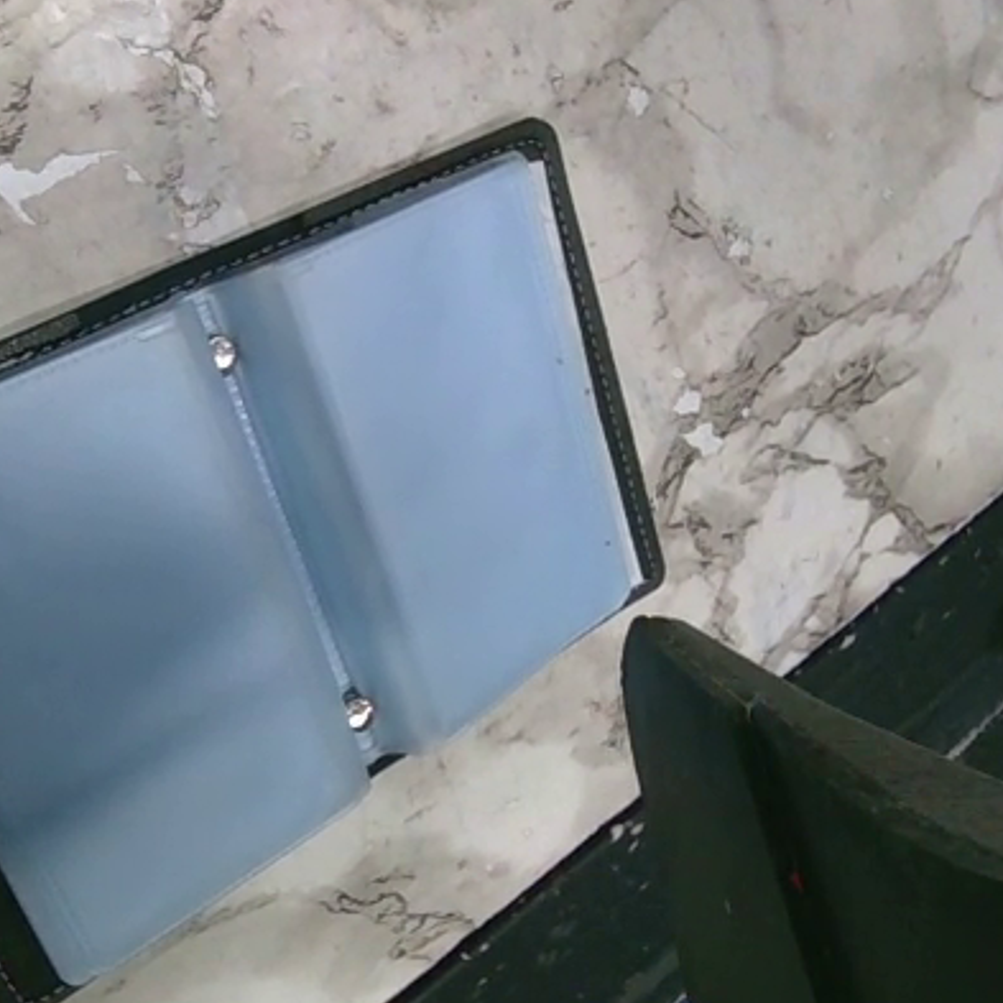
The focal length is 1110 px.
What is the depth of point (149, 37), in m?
0.174
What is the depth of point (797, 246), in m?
0.266
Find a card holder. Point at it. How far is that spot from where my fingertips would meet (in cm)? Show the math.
Where the fingertips would meet: pixel (301, 642), depth: about 14.9 cm
Card holder: pixel (259, 496), depth: about 18.7 cm
Ahead = object depth - fingertip depth = 18.7 - 14.9 = 3.8 cm
Right of the fingertips: about -0.9 cm
Down from the fingertips: about -2.0 cm
Distance = sqrt(ahead^2 + right^2 + down^2) = sqrt(3.8^2 + (-0.9)^2 + (-2.0)^2) = 4.4 cm
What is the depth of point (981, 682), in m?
0.341
